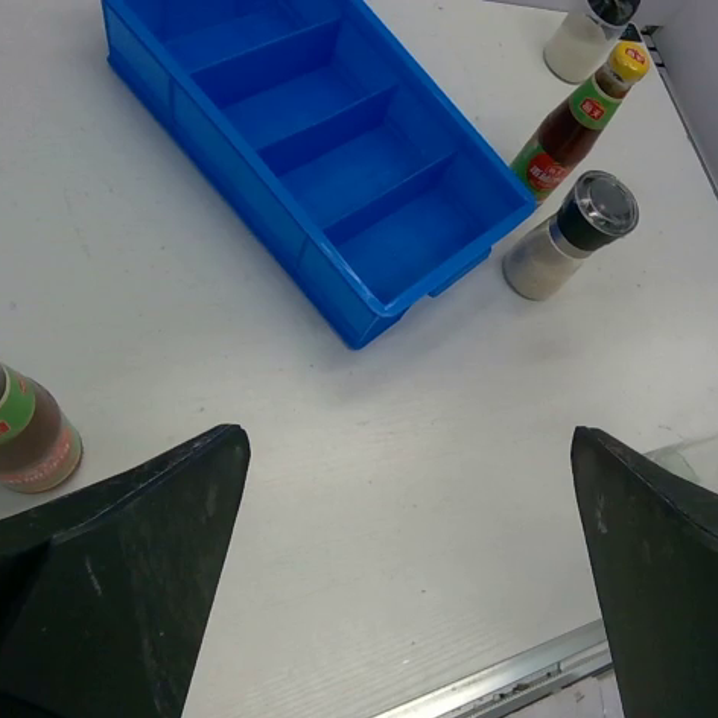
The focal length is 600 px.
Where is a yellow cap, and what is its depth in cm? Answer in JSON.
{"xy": [630, 60], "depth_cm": 47.3}
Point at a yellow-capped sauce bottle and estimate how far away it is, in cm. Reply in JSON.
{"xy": [15, 437], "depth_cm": 29.1}
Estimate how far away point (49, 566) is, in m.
0.07
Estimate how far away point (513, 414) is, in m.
0.55
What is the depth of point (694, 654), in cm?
8.0
